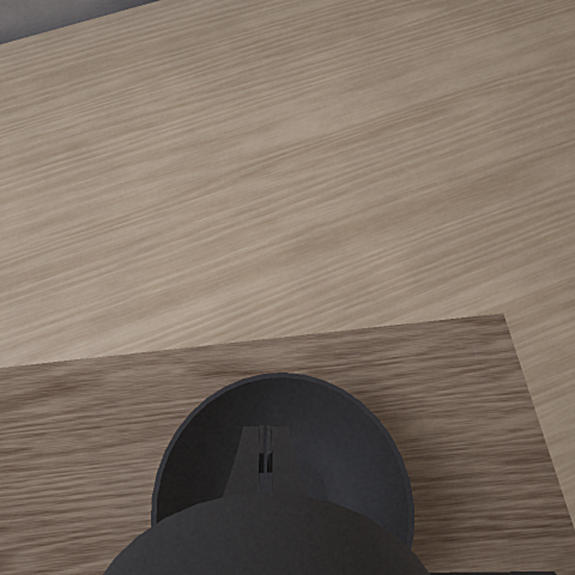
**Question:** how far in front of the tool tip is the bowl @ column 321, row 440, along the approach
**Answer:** 132 millimeters

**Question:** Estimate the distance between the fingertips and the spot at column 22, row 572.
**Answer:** 231 millimeters

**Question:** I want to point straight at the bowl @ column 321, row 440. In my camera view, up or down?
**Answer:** Down

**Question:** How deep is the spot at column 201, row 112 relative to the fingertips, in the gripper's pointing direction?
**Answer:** 312 millimeters

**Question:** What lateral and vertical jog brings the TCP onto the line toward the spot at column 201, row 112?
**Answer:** 58 millimeters left / 159 millimeters up

